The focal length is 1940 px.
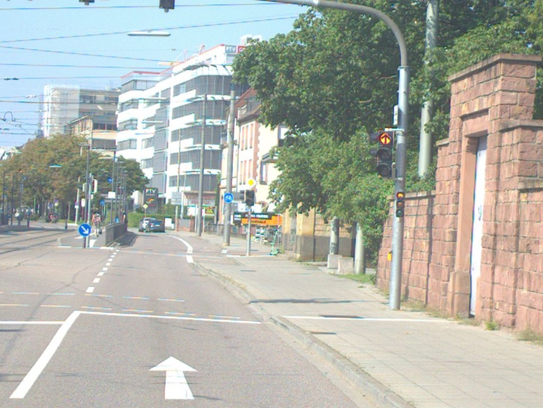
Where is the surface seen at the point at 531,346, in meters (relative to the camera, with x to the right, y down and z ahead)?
(3.04, 1.66, 22.69)

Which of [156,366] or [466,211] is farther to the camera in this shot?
[466,211]

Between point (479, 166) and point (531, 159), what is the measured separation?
4.69m

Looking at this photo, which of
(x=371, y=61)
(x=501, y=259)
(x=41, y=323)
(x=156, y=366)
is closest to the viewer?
(x=156, y=366)

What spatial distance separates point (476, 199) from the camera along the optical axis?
103ft

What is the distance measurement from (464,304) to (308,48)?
50.0ft

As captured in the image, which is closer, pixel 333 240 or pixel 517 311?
pixel 517 311

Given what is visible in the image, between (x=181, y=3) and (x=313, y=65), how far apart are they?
38.6 feet

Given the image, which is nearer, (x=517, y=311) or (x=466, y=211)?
(x=517, y=311)

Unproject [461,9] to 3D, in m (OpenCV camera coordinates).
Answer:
(4.44, -4.51, 45.66)

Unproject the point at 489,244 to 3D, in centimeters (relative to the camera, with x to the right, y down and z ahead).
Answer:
(350, 64, 3127)

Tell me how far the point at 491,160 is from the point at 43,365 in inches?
513

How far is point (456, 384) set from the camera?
57.0ft

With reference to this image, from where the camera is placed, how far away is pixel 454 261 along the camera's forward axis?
33.4m

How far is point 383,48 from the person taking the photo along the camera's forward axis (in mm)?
43326

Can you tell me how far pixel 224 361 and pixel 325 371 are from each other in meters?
1.42

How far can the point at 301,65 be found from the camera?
45398 mm

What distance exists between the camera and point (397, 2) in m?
42.4

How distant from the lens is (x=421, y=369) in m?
18.9

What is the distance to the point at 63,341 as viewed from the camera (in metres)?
23.1

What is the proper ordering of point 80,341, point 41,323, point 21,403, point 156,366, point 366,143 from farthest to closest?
1. point 366,143
2. point 41,323
3. point 80,341
4. point 156,366
5. point 21,403

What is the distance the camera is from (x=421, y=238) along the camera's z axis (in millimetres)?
38280

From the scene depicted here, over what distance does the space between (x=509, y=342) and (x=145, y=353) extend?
4.63 m
